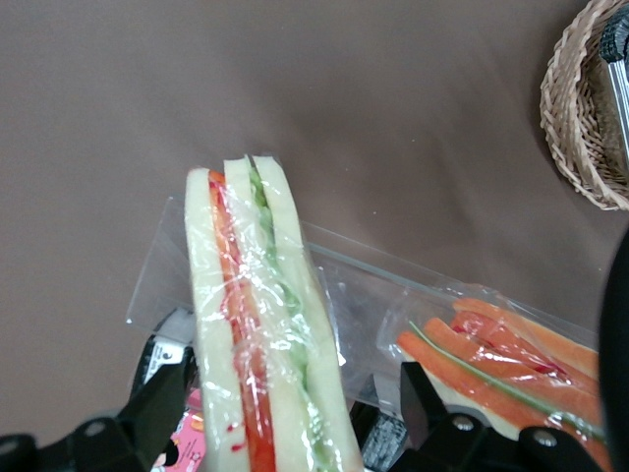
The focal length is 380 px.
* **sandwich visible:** Yes
